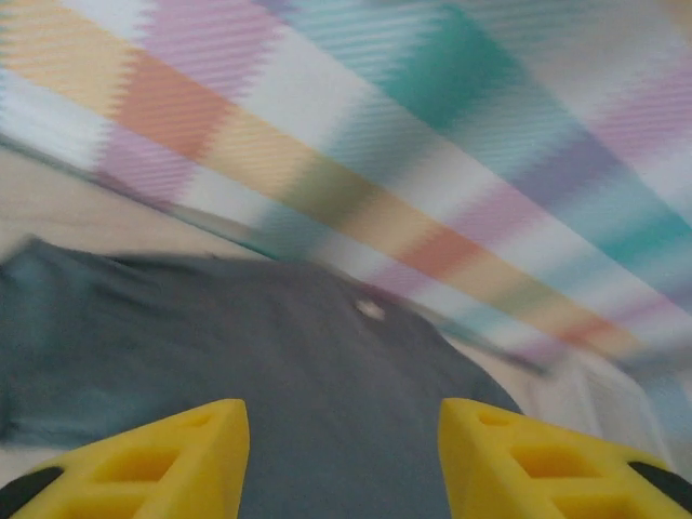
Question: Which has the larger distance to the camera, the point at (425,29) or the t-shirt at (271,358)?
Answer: the t-shirt at (271,358)

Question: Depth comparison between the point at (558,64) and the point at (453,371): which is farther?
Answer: the point at (453,371)

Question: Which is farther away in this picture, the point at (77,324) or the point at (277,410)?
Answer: the point at (277,410)

